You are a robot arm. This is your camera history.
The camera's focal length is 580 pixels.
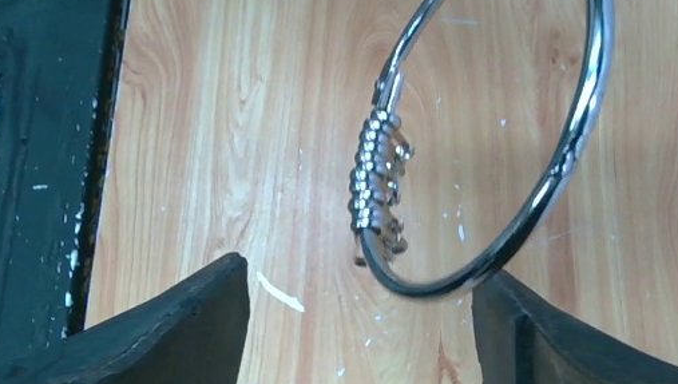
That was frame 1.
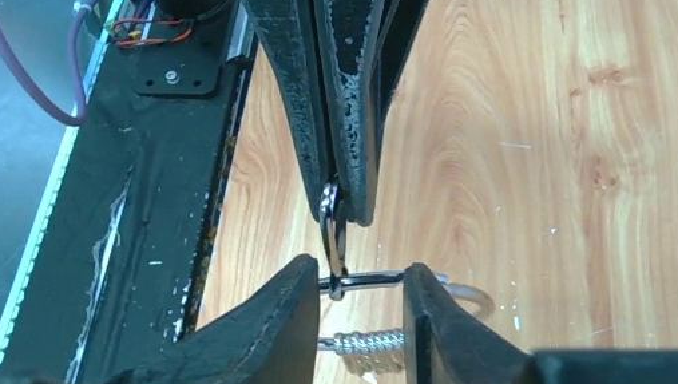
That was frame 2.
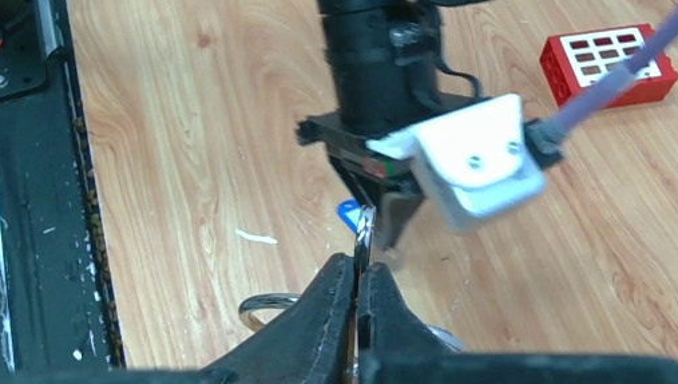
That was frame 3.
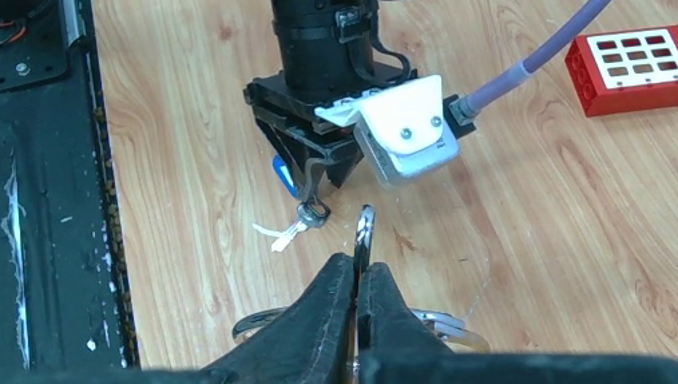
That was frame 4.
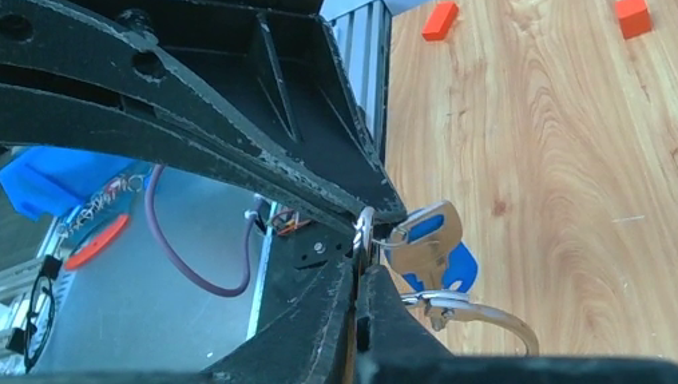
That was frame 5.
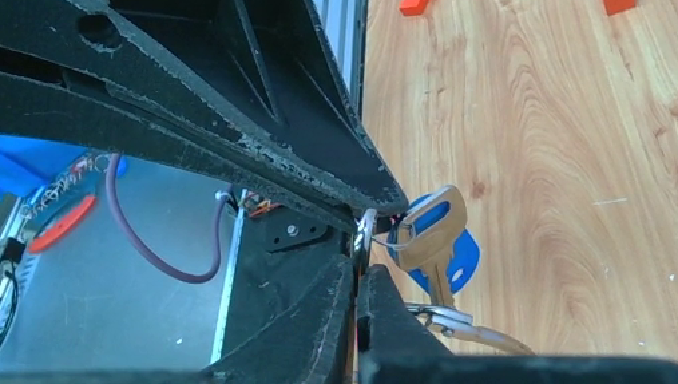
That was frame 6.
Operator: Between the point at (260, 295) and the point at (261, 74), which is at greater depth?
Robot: the point at (260, 295)
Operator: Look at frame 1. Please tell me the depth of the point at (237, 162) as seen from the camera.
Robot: 345 millimeters
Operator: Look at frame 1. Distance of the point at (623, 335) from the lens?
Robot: 293 millimeters
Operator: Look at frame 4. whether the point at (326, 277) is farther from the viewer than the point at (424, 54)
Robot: no
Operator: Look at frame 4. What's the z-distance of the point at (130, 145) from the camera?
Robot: 489 millimeters
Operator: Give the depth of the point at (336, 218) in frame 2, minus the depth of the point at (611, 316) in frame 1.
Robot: -161 millimeters
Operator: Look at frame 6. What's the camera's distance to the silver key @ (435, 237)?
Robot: 155 millimeters
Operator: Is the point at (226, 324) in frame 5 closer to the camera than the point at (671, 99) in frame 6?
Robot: no
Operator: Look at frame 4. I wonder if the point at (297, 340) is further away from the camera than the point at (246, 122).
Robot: no
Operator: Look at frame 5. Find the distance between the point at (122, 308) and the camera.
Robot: 696 millimeters
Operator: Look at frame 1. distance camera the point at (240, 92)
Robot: 357 millimeters
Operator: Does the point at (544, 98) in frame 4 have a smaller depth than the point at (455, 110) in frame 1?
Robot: no
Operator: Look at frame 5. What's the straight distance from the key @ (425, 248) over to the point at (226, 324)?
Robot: 449 millimeters
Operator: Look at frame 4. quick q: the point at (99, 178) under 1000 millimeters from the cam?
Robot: yes
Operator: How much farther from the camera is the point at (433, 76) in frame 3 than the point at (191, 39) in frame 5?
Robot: 112 millimeters
